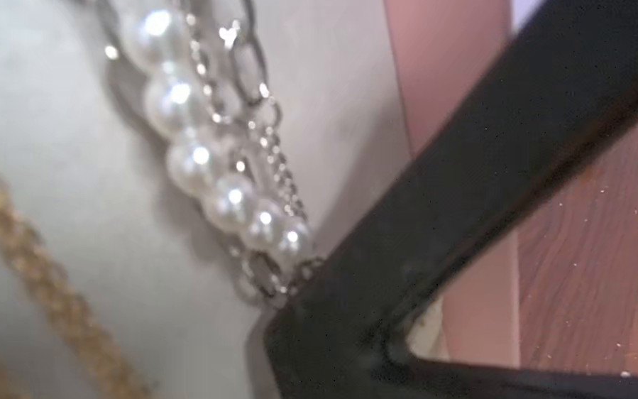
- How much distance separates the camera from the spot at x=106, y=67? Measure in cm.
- Around 5.8 cm.
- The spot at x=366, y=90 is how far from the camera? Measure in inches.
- Roughly 3.6 in.
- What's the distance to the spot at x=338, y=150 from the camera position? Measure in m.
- That's 0.089 m.
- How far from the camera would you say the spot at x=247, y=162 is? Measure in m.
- Around 0.073 m.
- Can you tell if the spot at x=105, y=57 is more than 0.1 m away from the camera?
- no
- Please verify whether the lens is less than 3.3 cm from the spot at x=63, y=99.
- no
